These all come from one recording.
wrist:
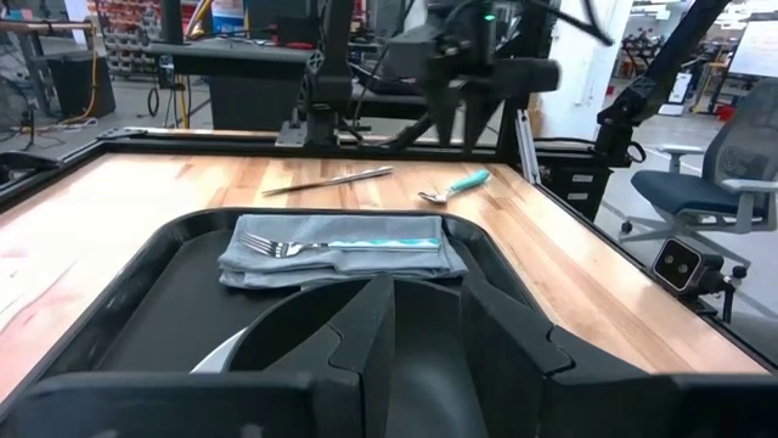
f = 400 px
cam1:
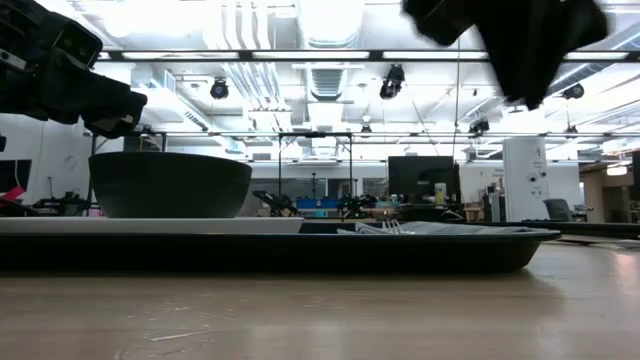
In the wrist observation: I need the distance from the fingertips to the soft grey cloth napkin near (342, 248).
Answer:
300 mm from the fingertips.
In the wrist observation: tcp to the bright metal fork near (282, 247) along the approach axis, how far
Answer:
278 mm forward.
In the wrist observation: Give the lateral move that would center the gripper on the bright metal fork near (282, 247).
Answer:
Close to 125 mm left.
